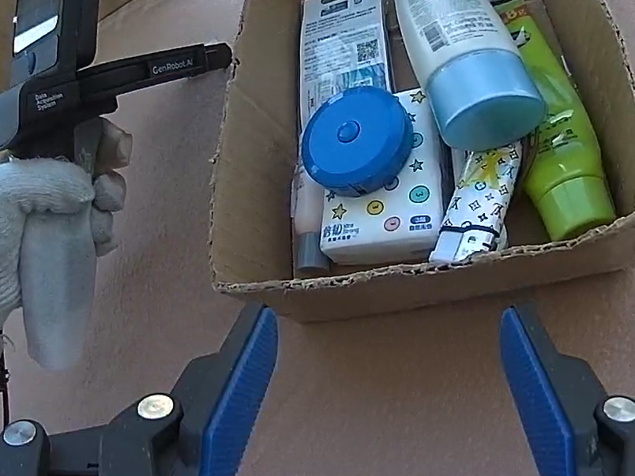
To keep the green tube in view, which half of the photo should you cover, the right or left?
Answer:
left
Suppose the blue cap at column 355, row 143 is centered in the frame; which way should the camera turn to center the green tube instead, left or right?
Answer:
right
